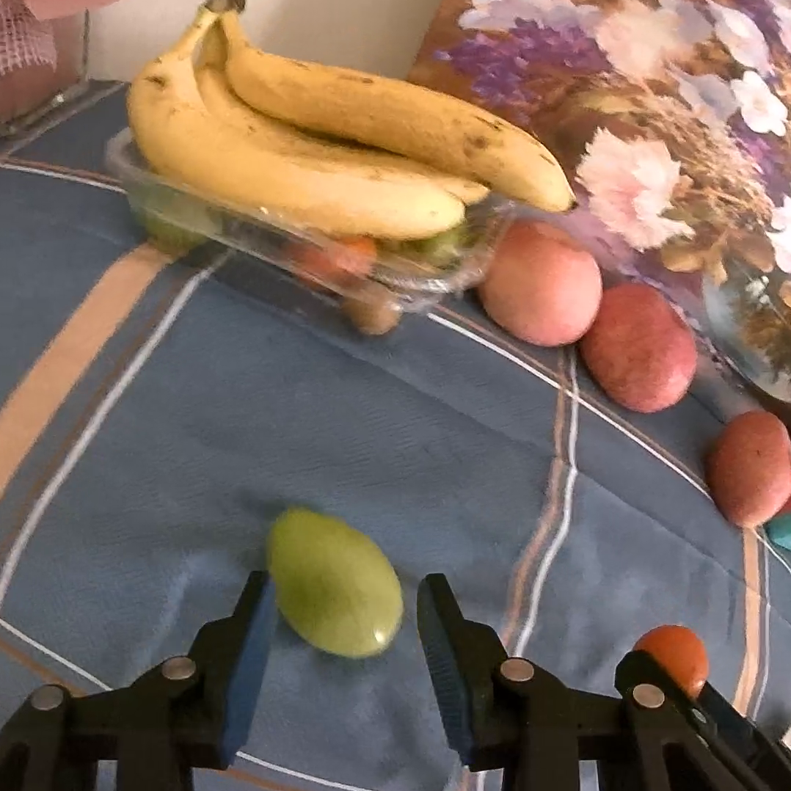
Q1. Which object has less sideways clearance from the picture's left border, the green fruit @ <336, 582> or the small orange @ <671, 645>?
A1. the green fruit

Q2. If motion from the small orange @ <671, 645>'s position to the green fruit @ <336, 582>'s position continued one more equal step, would it end up to the left or right of the green fruit @ <336, 582>?
A2. left

